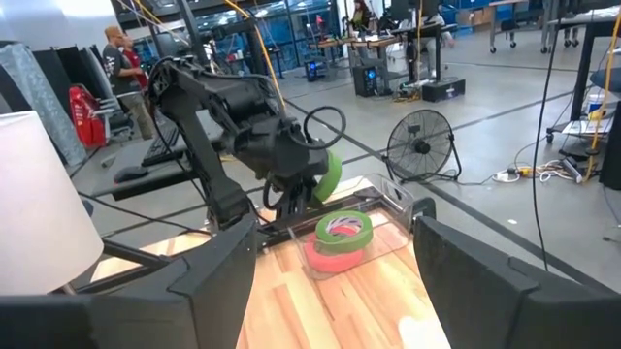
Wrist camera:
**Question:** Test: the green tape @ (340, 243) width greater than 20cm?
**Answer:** no

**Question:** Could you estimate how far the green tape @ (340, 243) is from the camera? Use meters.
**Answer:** ~0.62m

